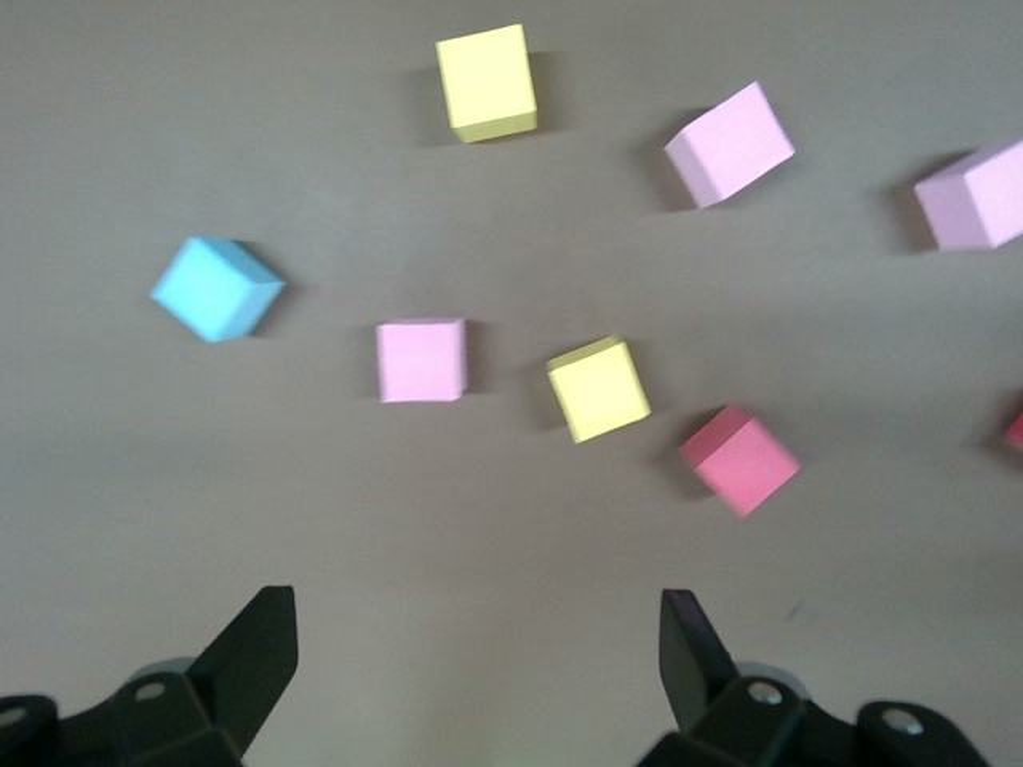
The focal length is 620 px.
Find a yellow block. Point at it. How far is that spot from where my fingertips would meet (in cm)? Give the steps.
Where the fingertips would meet: pixel (477, 624), depth ≈ 16.4 cm
Yellow block: pixel (485, 67), depth ≈ 44.5 cm
Forward = object depth - fingertip depth = 44.5 - 16.4 = 28.1 cm
Right of the fingertips ≈ -1.2 cm
Down from the fingertips ≈ -29.5 cm
Straight-line distance = √(forward² + right² + down²) = √(28.1² + (-1.2)² + (-29.5)²) = 40.8 cm
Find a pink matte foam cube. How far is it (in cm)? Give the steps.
Position in the image: (732, 143)
Edges: (707, 112), (752, 182)
Size in the image = √((752 - 707)² + (182 - 112)²) = 83 px
True size ≈ 6.0 cm
Distance from the camera = focal length · true size / size in the image = 620 · 6.0 / 83 = 44.8 cm
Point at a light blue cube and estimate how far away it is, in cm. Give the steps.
Position in the image: (214, 286)
Edges: (176, 256), (258, 322)
Size in the image = √((258 - 176)² + (322 - 256)²) = 105 px
True size ≈ 8.5 cm
Distance from the camera = focal length · true size / size in the image = 620 · 8.5 / 105 = 50.2 cm
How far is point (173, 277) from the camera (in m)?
0.48
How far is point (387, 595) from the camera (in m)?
0.60
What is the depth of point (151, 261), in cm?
54.4
